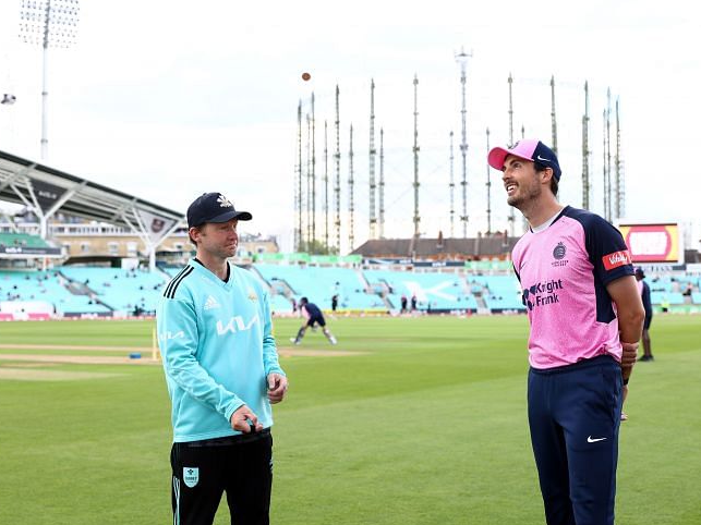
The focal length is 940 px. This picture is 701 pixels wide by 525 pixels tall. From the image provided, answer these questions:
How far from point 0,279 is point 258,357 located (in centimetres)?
7331

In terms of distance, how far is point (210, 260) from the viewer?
4.80 meters

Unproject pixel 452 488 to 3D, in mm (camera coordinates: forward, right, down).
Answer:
(8101, 888, 1960)

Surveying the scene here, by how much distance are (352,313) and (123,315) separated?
728 inches

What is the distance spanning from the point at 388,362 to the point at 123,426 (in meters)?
11.4

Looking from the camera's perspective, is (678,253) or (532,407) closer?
(532,407)

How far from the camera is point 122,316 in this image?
2756 inches

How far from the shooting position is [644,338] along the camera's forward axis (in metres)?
22.2

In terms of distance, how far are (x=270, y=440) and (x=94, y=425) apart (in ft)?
26.5

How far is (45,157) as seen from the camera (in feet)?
261

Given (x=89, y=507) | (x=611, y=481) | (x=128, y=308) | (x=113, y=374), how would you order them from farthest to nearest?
1. (x=128, y=308)
2. (x=113, y=374)
3. (x=89, y=507)
4. (x=611, y=481)

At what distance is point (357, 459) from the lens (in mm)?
9546

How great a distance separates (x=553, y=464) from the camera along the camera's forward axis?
4.79 meters

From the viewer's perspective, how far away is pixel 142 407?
1404 centimetres

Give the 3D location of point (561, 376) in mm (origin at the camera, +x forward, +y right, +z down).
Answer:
(4661, 1057, 569)

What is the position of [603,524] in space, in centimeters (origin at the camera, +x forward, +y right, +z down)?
(447, 121, 126)

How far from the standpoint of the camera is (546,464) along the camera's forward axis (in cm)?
481

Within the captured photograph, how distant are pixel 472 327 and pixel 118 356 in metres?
25.0

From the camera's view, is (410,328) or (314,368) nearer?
(314,368)

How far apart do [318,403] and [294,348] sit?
1454 cm

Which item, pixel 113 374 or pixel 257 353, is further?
pixel 113 374

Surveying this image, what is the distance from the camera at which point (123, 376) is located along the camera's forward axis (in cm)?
1956

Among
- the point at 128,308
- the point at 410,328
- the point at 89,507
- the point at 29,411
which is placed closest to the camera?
the point at 89,507
